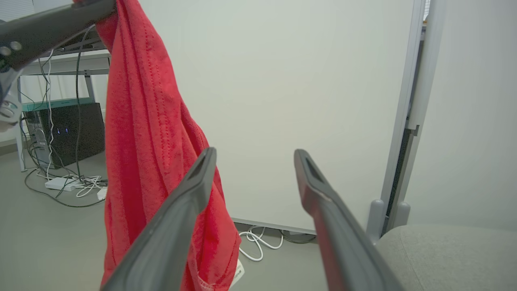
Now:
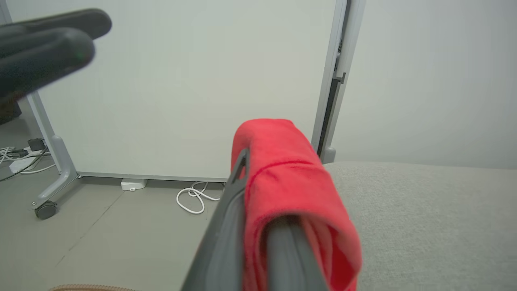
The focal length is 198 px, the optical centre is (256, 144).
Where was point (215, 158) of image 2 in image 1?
[276, 204]
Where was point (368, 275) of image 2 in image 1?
out of view
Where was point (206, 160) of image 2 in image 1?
[268, 205]
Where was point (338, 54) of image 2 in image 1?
[410, 104]
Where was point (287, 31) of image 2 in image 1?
[356, 87]
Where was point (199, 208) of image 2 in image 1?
[258, 255]
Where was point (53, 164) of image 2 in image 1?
hidden
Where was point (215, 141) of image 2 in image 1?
[279, 187]
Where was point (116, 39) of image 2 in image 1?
[203, 97]
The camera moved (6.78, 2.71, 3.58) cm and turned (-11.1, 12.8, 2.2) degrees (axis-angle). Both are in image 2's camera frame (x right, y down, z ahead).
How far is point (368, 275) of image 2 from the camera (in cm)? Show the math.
In image 1: out of view, so can't triangulate
Depth ~ 22.3 cm
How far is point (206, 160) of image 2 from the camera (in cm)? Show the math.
In image 1: (268, 205)
Lens distortion: small
Without the rotation = (268, 205) rotated by (11.1, -12.8, -2.2) degrees = (225, 166)
Parallax in x = 225 - 206 = 19 px
Pixels from centre = 225 - 256 = -31 px
Depth = (focal length * move right - pixels from centre * move ahead) / parallax = (198 * 6.78 - (-31) * 3.58) / 19 = (1342.44 - (-110.98)) / 19 = 1453.42 / 19 = 76.5 cm
